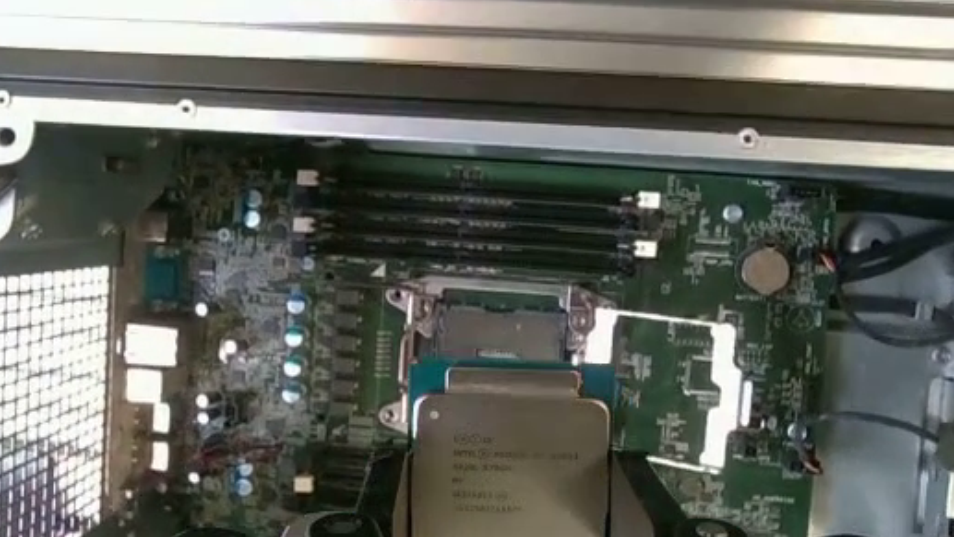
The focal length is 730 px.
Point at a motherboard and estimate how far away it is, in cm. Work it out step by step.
Location: (331, 268)
Edges: (194, 339), (821, 358)
Apparent size = sqrt((821 - 194)^2 + (358 - 339)^2) = 627 px
Physical size ≈ 28.3 cm
Distance from the camera = focal length * physical size / apparent size = 730 * 28.3 / 627 = 32.9 cm
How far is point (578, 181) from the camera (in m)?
0.33
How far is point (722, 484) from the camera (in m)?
0.33
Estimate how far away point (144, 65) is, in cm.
18.3
